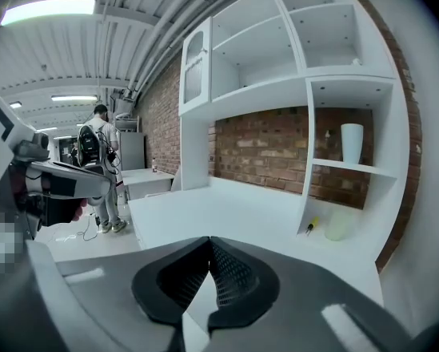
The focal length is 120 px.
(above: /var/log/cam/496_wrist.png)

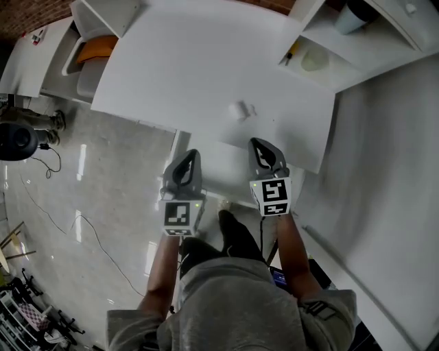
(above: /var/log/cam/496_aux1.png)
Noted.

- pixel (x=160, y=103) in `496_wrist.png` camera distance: 1.7 meters.
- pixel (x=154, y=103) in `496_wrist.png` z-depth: 1.9 meters.
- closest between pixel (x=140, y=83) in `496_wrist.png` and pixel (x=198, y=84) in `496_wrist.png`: Pixel (x=198, y=84) in `496_wrist.png`.
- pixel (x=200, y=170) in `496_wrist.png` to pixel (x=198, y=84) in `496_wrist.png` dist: 0.6 meters.
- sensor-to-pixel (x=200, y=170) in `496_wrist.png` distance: 0.9 meters.
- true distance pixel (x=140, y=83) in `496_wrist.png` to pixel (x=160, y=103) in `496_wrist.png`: 0.9 meters.
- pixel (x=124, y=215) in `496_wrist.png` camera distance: 1.7 meters.
